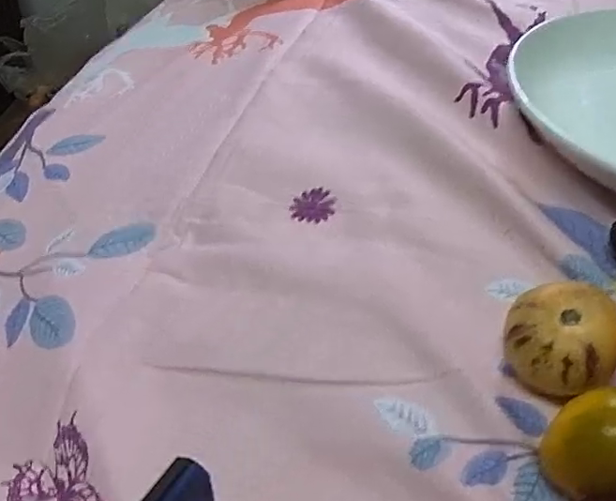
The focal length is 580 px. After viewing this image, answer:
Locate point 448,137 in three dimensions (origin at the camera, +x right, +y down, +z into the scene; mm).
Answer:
(78, -65, 319)

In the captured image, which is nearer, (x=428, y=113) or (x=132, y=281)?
(x=132, y=281)

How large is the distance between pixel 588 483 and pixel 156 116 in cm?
37.6

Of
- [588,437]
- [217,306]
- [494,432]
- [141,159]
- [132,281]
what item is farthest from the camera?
[141,159]

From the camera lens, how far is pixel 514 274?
0.798ft

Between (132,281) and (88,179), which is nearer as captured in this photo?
(132,281)

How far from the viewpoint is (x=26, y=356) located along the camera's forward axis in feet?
0.875

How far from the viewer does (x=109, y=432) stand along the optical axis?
0.224 m

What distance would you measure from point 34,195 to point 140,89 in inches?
5.50

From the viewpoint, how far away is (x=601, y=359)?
176 millimetres

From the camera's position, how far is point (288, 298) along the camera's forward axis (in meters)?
0.260

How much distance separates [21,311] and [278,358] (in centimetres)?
16.1

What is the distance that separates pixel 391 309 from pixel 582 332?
8.5 centimetres

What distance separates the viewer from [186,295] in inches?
10.92

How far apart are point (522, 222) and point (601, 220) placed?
0.140ft

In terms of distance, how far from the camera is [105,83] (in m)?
0.481

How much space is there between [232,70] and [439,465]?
0.360 meters

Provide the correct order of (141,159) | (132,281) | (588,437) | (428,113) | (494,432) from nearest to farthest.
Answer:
1. (588,437)
2. (494,432)
3. (132,281)
4. (428,113)
5. (141,159)

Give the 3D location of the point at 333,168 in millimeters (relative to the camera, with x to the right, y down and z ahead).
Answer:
(14, -47, 328)

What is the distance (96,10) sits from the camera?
3.513 ft

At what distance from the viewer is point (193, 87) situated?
44.2cm

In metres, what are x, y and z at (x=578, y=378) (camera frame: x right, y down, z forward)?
(0.091, 0.044, 0.177)
